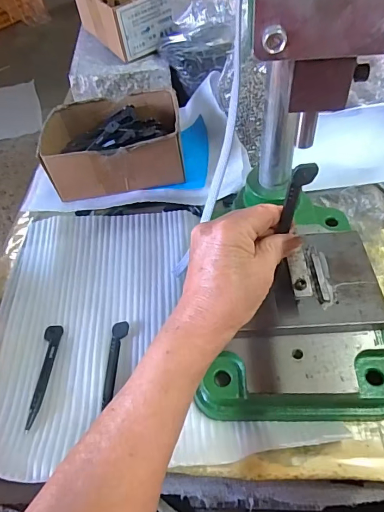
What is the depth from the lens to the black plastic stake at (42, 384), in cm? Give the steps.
Edge pixels: (56, 325), (25, 429)
Actual span across the line of sight ~ 9.7 cm
Apparent span = sqrt((56 - 25)**2 + (429 - 325)**2) = 109 px
Focal length ~ 410 px
Depth = focal length * actual span / apparent span = 410 * 9.7 / 109 = 36.5 cm
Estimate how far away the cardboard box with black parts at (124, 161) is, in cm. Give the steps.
Edge pixels: (37, 157), (179, 136)
Actual span across the line of sight ~ 18.4 cm
Apparent span = sqrt((179 - 37)**2 + (157 - 136)**2) = 144 px
Depth = focal length * actual span / apparent span = 410 * 18.4 / 144 = 52.4 cm
